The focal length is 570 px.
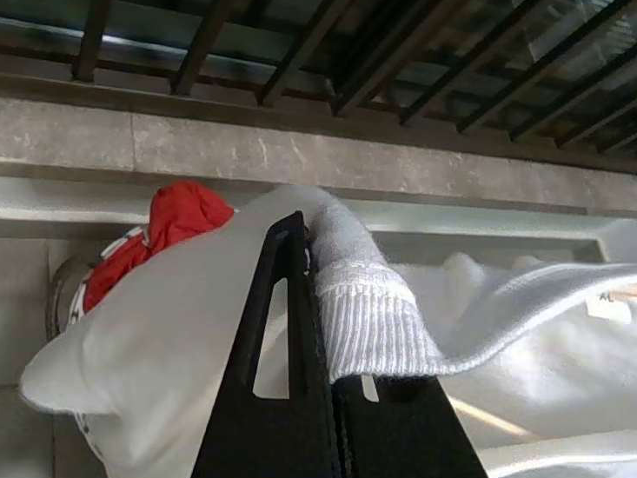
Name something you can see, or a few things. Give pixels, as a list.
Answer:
- laundry basket (57,304)

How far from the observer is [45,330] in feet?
2.781

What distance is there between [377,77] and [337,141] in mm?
144

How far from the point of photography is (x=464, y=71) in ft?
2.825

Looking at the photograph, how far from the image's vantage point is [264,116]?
33.10 inches

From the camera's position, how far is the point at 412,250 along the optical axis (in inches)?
50.10

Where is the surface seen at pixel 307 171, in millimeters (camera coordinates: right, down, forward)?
(-20, -105, 892)

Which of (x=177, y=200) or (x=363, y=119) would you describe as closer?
(x=177, y=200)

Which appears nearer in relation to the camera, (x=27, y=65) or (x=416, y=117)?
(x=27, y=65)

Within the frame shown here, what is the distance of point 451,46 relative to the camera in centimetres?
82.3

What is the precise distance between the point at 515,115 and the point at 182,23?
61.3 cm

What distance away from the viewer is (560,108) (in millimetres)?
1005

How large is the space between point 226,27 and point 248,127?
0.170 meters

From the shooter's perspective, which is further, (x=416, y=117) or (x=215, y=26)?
(x=416, y=117)

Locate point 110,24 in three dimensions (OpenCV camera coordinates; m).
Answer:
(-0.257, -0.265, 0.685)

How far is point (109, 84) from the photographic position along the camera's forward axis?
715 millimetres

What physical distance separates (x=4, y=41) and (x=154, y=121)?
0.210 m

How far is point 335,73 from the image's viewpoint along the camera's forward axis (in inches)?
34.72
